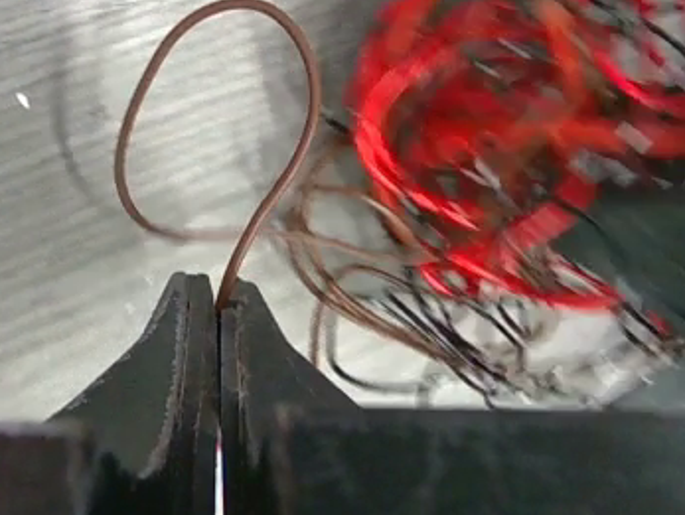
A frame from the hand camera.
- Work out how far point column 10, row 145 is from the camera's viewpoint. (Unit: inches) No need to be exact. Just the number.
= 5
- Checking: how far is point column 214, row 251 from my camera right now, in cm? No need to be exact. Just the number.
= 17
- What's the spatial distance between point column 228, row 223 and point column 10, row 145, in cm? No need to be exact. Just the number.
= 5
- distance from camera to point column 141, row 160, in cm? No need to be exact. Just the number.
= 15
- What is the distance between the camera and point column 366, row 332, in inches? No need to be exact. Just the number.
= 8
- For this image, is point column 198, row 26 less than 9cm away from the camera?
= No.
